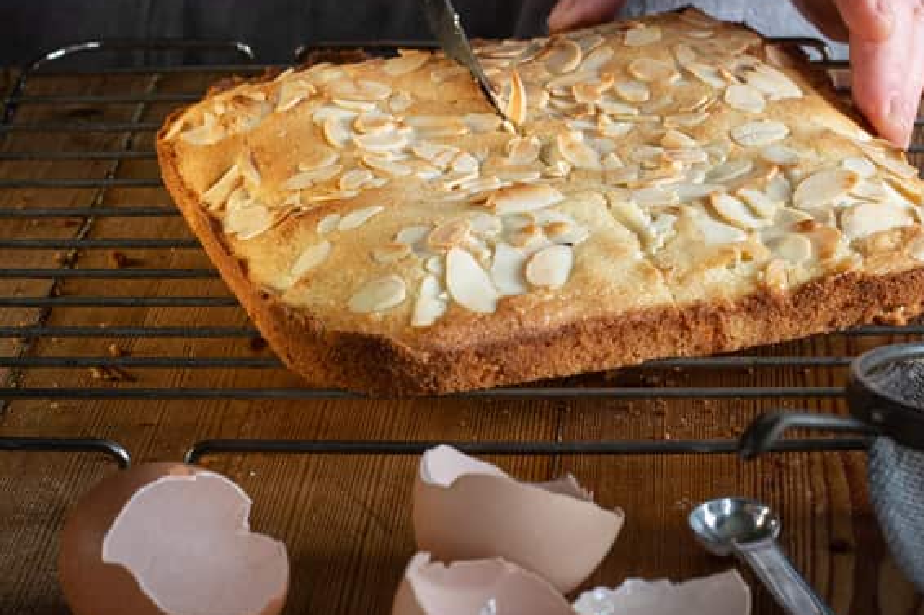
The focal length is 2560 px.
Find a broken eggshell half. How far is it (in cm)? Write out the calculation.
Pixel: (170, 566)
Opposite edges: (66, 526), (279, 610)
Size in pixels = sqrt((279 - 66)^2 + (610 - 526)^2) = 229 px
Actual size: about 5.2 cm
Distance from the camera = focal length * actual size / size in pixels = 2560 * 5.2 / 229 = 58.1 cm
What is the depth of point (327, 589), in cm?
60.7
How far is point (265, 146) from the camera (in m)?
0.72
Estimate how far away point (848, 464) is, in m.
0.64
